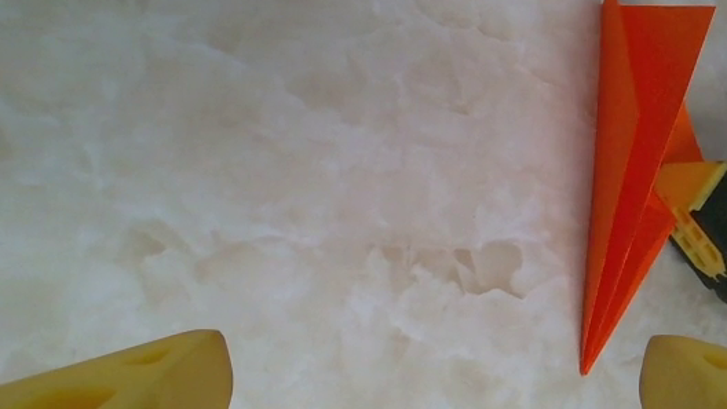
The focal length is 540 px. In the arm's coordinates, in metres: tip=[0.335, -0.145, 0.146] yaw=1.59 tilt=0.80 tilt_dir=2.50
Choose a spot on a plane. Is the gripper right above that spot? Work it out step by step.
Plane: pixel (634, 159)
Going straight down, the gripper lands at: (250, 296)
Error right in the picture ≈ 0.169 m
Error up in the picture ≈ 0.062 m
Picture right, in the arm's axes = (cos(yaw), sin(yaw)) = (cos(1.59), sin(1.59)) = (-0.019, 1.000)
Picture up, in the arm's axes = (-sin(yaw), cos(yaw)) = (-1.000, -0.019)
Move = error right × picture right + error up × picture up = 0.169 × (-0.019, 1.000) + 0.062 × (-1.000, -0.019) = (-0.065, 0.168) m
Target = tip + move = (0.335, -0.145) + (-0.065, 0.168) = (0.270, 0.023) m
Length of the move = √((-0.065)² + 0.168²) = 0.180 m
Lined up (within 0.02 m)? 0.180 ≥ 0.02, so no
